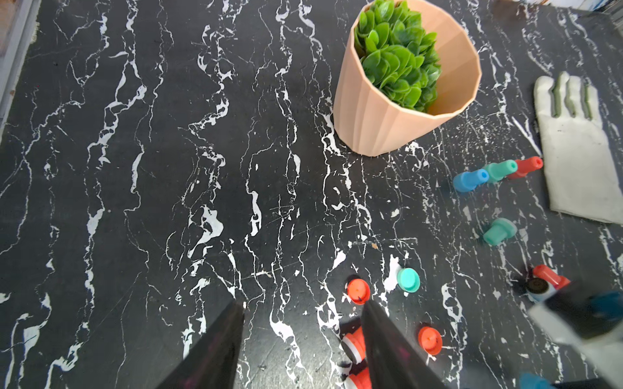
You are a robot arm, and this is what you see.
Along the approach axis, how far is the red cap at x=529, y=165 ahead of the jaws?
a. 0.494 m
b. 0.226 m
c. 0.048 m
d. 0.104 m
b
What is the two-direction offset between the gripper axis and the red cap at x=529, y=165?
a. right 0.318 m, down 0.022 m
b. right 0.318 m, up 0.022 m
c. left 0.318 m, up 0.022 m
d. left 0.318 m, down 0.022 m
a
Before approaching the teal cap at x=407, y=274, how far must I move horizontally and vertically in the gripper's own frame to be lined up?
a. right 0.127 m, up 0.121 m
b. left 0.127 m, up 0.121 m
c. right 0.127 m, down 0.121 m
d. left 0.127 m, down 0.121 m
c
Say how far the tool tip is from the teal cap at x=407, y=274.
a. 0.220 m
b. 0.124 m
a
